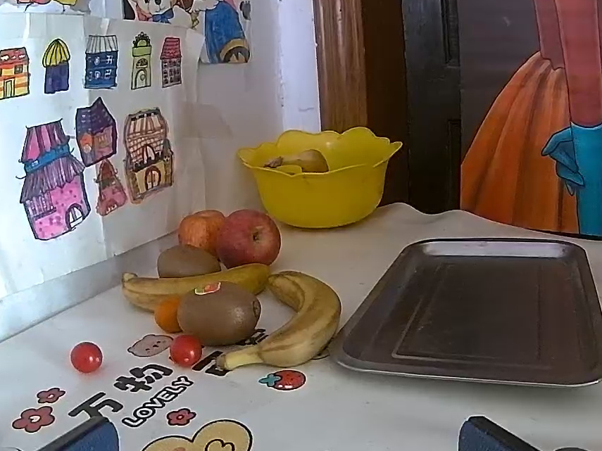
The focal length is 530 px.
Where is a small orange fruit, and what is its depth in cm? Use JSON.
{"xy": [167, 316], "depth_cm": 45.3}
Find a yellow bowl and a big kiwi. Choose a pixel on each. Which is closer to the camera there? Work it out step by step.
Yellow bowl: at (318, 191), depth ≈ 65.7 cm
Big kiwi: at (220, 314), depth ≈ 40.7 cm
Comparison: 40.7 < 65.7
Closer: big kiwi
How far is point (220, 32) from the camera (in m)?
0.67
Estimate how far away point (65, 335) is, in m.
0.46
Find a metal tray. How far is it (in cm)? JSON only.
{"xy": [480, 314], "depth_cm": 44.6}
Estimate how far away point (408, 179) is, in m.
1.00
